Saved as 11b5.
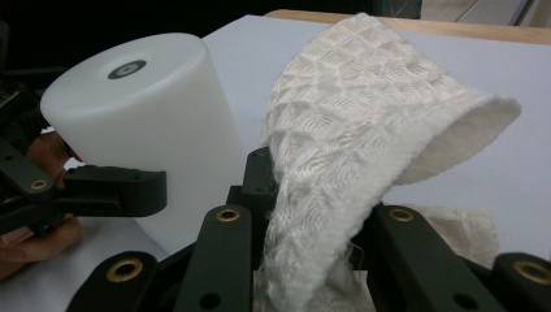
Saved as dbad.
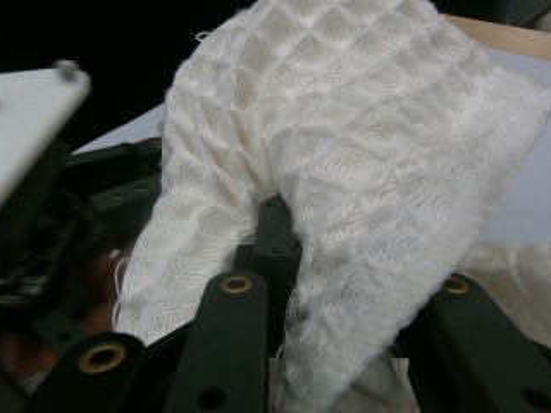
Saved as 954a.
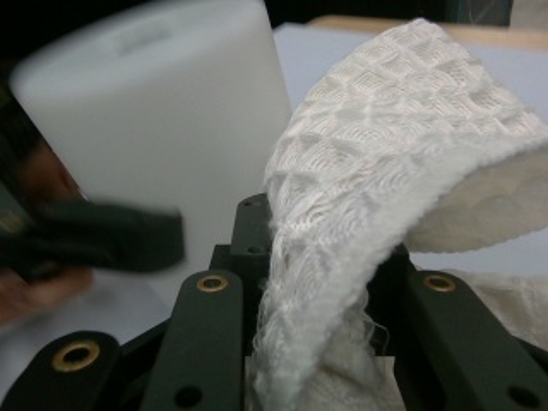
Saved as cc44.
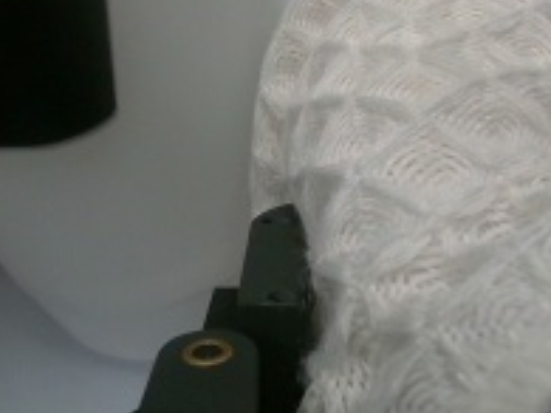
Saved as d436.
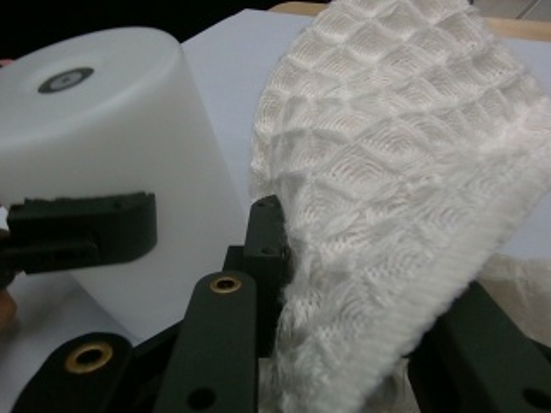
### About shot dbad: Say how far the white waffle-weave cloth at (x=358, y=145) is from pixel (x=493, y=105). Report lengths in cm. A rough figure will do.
3

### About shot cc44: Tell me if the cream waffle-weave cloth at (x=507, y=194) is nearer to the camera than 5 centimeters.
no

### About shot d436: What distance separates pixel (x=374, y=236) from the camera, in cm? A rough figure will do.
7

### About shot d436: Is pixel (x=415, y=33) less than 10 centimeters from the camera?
yes

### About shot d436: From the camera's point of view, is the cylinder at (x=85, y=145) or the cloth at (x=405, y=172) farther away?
cylinder

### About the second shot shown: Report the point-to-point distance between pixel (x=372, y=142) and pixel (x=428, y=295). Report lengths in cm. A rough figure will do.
4

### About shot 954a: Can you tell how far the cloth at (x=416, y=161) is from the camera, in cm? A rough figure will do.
7

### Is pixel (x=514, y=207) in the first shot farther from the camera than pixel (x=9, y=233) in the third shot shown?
yes

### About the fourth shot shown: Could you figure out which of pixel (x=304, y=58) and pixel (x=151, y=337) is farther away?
pixel (x=151, y=337)

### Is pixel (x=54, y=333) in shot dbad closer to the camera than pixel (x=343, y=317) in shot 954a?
no

